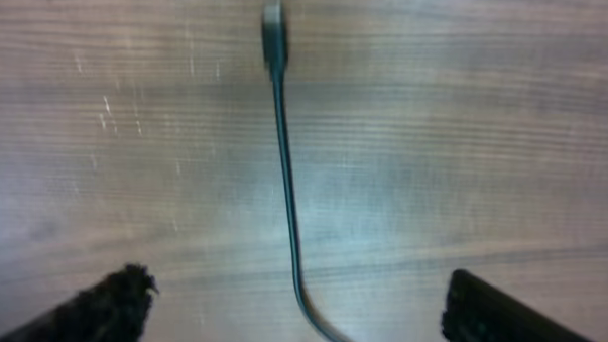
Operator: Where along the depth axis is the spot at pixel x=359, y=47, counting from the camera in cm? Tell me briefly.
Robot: I'd estimate 14.8 cm.
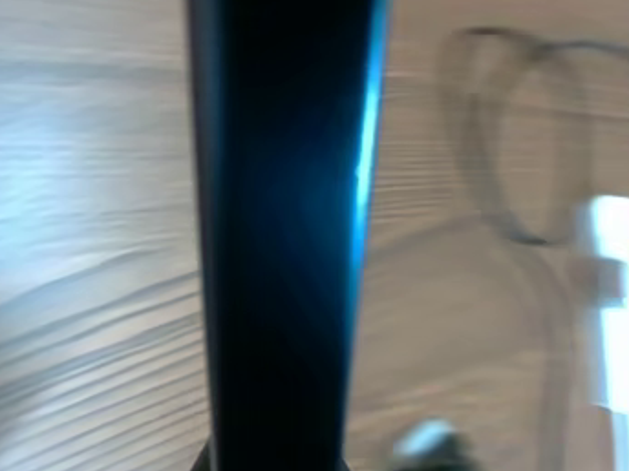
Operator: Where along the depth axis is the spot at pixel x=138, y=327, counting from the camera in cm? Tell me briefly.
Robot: I'd estimate 28.6 cm.
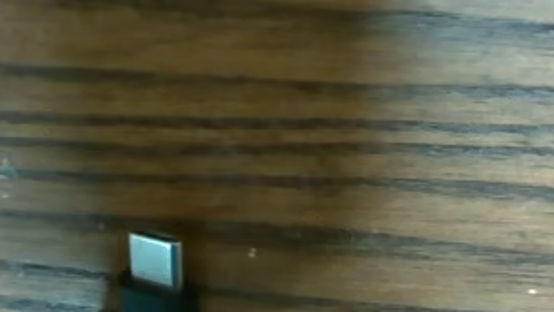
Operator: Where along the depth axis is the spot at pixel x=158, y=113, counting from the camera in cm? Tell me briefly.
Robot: I'd estimate 8.1 cm.
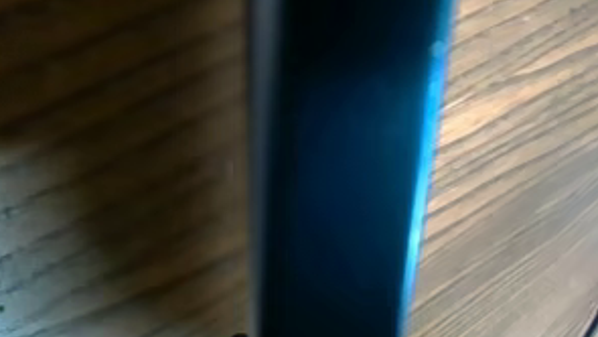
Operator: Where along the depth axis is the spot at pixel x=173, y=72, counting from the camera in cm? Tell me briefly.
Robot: I'd estimate 10.4 cm.
